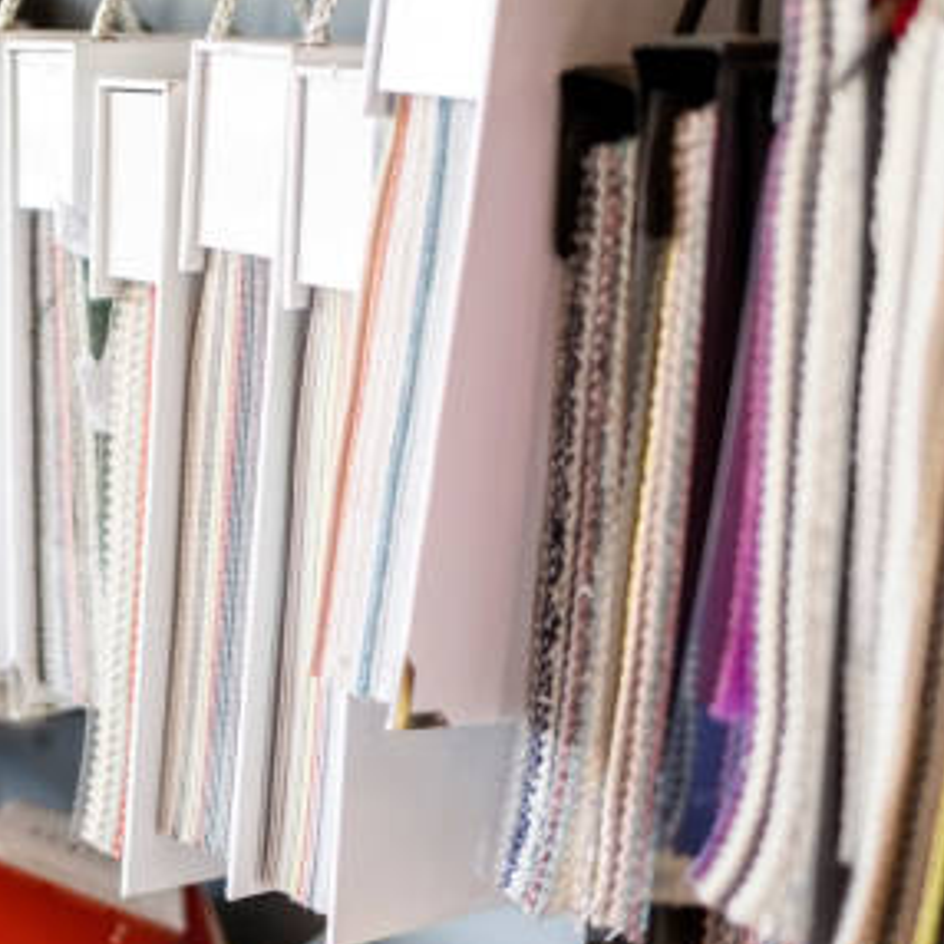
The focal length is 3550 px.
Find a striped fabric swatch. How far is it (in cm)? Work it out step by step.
Pixel: (655, 542)
Opposite edges: (615, 932), (708, 107)
Size in pixels = sqrt((708 - 615)**2 + (932 - 107)**2) = 830 px
Real size ~ 37.0 cm
Depth = focal length * real size / size in pixels = 3550 * 37.0 / 830 = 158.3 cm
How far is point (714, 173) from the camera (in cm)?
153.3
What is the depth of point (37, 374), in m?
2.028
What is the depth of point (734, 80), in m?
1.520
